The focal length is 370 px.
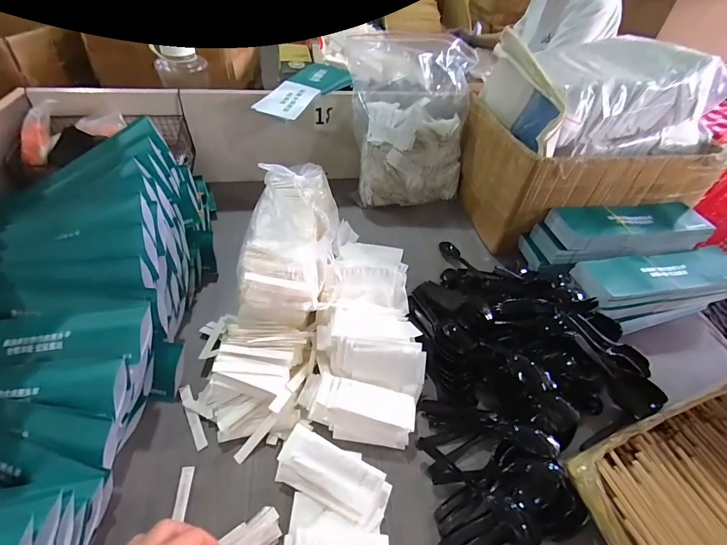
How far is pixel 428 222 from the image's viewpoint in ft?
2.671

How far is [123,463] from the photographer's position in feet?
1.414

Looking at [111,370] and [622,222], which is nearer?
[111,370]

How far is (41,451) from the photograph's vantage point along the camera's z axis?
0.397 metres

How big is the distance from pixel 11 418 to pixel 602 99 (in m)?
0.905

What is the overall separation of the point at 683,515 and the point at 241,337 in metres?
0.533

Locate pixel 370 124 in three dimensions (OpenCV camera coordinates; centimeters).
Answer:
(1.4, -30.0, 74.7)

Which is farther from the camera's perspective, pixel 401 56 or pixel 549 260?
pixel 401 56

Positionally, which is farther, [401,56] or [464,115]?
[401,56]

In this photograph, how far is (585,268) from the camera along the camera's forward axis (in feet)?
1.983

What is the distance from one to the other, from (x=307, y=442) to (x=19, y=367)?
1.161ft

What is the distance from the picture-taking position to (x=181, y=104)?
720 millimetres

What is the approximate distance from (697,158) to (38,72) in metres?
1.365

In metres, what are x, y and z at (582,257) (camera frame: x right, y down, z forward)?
(0.378, -0.027, 0.636)

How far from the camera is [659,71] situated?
2.020 ft

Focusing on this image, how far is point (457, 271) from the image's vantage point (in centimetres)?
69.0

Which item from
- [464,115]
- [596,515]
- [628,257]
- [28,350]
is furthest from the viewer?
[464,115]

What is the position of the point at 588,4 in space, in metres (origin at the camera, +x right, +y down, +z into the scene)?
(0.620, -0.740, 1.015)

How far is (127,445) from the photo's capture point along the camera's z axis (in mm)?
444

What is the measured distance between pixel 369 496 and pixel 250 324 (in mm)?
267

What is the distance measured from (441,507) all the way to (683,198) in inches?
28.24

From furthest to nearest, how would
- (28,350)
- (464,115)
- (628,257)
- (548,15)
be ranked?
(548,15)
(464,115)
(628,257)
(28,350)

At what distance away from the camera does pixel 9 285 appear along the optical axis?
1.585 feet
